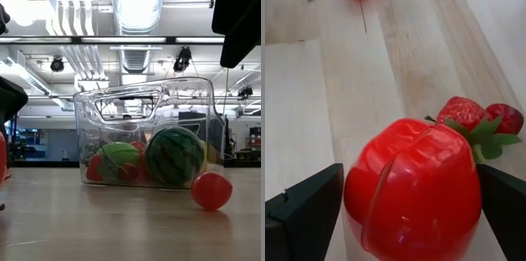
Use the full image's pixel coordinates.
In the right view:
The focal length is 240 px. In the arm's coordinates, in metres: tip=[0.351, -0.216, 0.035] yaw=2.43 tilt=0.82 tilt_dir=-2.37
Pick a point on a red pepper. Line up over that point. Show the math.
Red pepper: pixel (413, 190)
Spot straight below the gripper: (410, 173)
Offset right in the picture ≈ -0.004 m
Offset up in the picture ≈ -0.014 m
Picture right, in the arm's axes = (cos(yaw), sin(yaw)) = (cos(2.43), sin(2.43)) = (-0.757, 0.653)
Picture up, in the arm's axes = (-sin(yaw), cos(yaw)) = (-0.653, -0.757)
Move = offset right × picture right + offset up × picture up = -0.004 × (-0.757, 0.653) + (-0.014) × (-0.653, -0.757) = (0.012, 0.008) m
New position = tip + move = (0.351, -0.216) + (0.012, 0.008) = (0.363, -0.208) m
Length of the move = √(0.012² + 0.008²) = 0.014 m
Lined up already (within 0.02 m)? 0.014 < 0.02, so yes
